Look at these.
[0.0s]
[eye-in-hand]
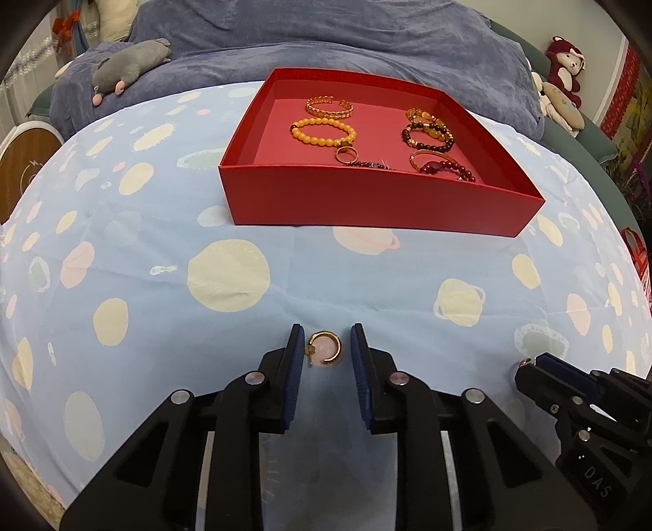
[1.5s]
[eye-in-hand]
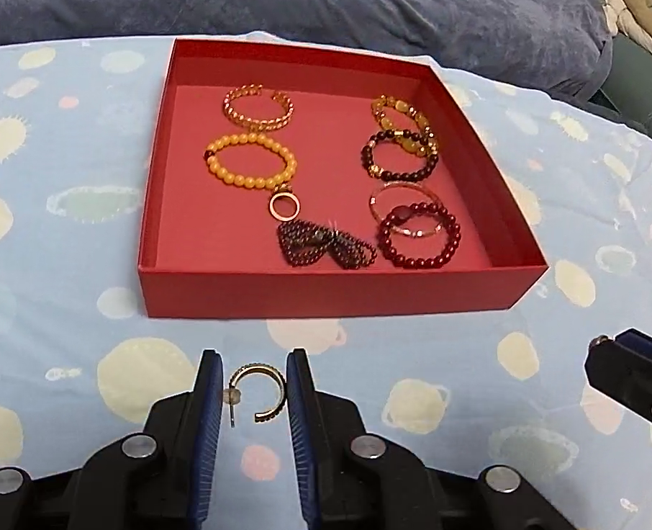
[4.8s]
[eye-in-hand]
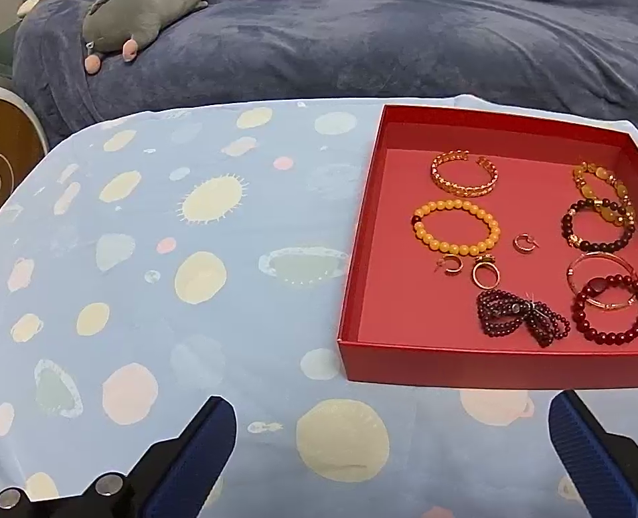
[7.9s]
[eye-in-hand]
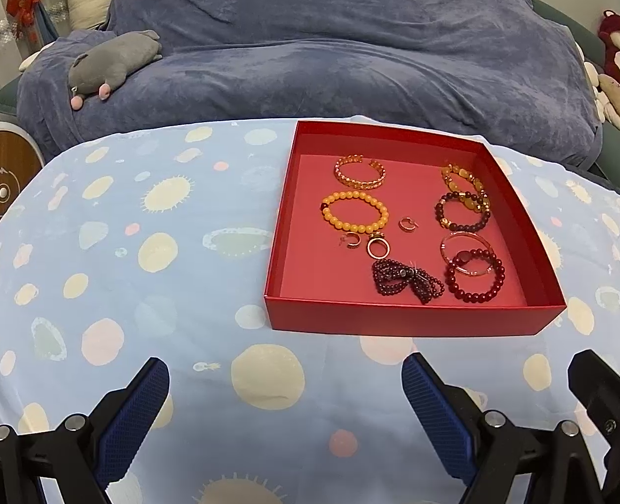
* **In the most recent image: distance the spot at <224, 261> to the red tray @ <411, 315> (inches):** 6.6
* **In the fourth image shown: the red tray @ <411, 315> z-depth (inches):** 7.5
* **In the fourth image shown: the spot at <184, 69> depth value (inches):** 31.6
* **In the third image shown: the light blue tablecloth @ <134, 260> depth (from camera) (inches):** 13.3
